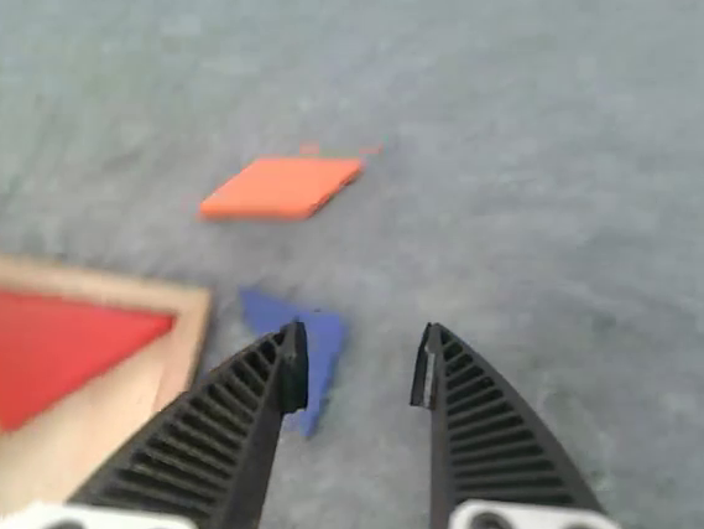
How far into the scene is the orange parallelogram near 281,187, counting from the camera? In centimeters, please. 25.4 centimeters.
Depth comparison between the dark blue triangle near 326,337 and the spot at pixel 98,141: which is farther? The spot at pixel 98,141.
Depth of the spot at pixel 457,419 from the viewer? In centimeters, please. 10.1 centimeters.
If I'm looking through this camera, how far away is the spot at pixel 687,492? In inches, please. 8.7 inches.
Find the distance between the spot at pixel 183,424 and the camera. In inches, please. 3.7 inches.
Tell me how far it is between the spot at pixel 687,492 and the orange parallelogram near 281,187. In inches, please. 8.0 inches.
